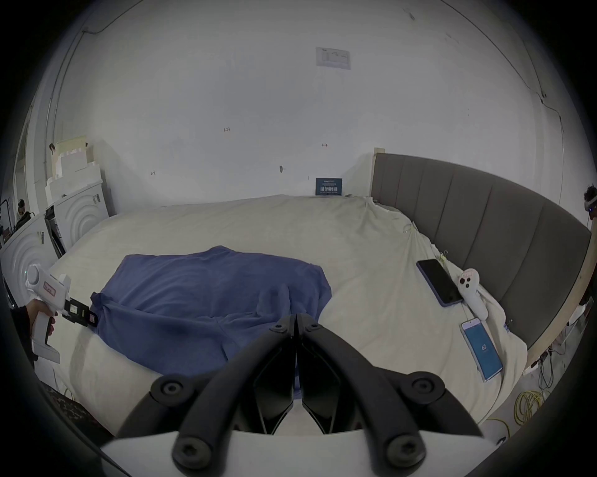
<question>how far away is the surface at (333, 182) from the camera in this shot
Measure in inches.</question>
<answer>44.0 inches</answer>
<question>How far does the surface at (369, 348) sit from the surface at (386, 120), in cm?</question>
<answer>127.7 centimetres</answer>
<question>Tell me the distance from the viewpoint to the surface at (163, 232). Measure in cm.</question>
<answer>62.8 centimetres</answer>
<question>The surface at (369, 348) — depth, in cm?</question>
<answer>25.1 centimetres</answer>
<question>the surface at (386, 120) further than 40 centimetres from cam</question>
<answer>Yes</answer>
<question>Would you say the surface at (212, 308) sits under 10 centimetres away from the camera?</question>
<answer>No</answer>
